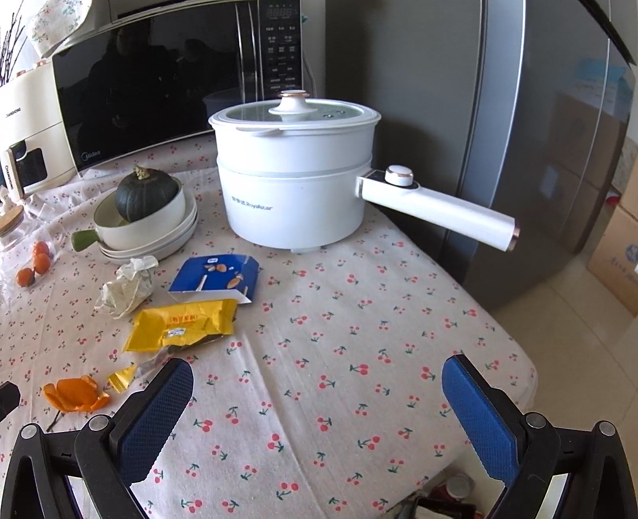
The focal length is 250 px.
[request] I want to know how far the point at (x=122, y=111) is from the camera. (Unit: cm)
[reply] Roughly 35.6 cm
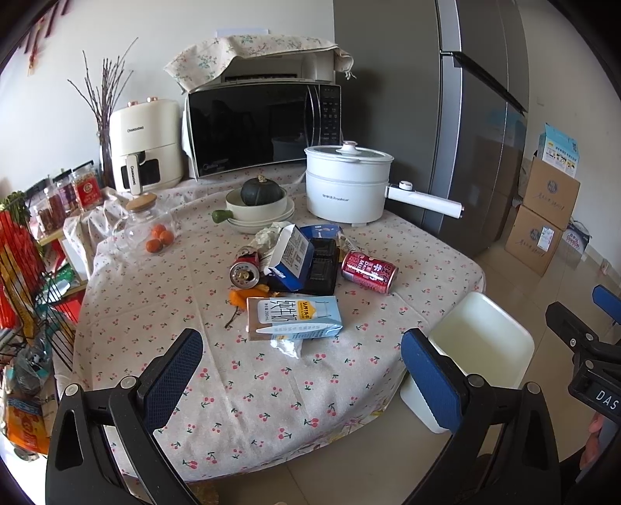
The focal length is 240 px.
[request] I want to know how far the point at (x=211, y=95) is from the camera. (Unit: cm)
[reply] Roughly 46.0 cm
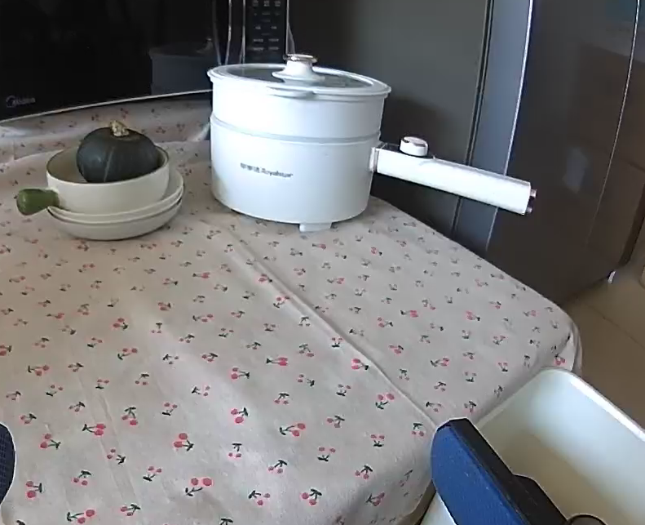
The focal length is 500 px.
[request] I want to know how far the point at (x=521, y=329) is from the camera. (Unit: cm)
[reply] Roughly 48.2 cm
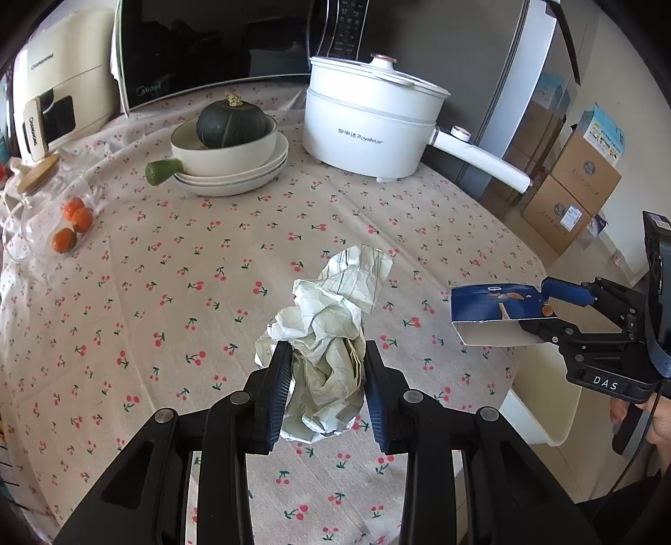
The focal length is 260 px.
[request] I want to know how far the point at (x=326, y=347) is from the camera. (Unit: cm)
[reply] Roughly 10.2 cm
